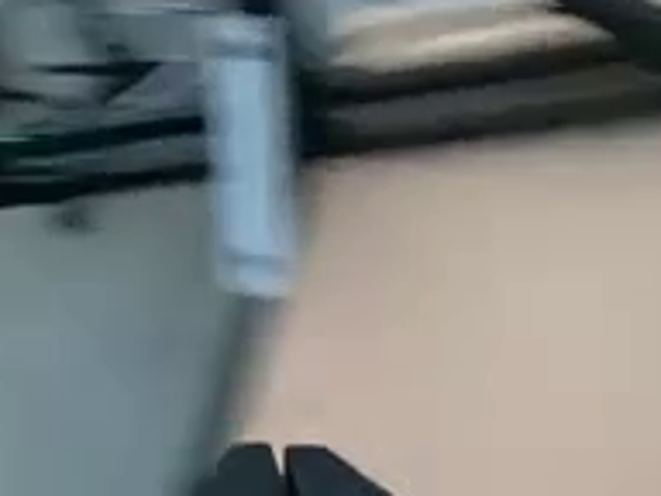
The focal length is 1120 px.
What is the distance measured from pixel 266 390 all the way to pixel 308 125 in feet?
0.597

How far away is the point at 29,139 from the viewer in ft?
2.452

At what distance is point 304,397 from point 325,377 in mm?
16

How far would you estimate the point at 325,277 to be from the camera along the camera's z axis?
2.063 feet

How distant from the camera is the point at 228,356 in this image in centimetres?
59.9

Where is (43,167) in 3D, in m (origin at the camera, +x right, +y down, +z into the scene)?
(-0.198, -0.055, 0.750)

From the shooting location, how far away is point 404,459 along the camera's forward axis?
50.8cm

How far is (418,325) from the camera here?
576mm

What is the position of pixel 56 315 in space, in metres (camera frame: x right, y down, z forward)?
(-0.460, 0.113, 1.829)

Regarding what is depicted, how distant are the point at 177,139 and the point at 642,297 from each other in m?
0.324

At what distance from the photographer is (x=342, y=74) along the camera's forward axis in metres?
0.742

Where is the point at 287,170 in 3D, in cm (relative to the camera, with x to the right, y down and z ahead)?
(-2.8, -4.6, 67.4)

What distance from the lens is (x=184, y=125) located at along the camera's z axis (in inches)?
28.84

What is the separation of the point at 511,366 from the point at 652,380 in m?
0.063

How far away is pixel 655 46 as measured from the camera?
2.010 ft

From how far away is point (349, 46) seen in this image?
76.1 centimetres
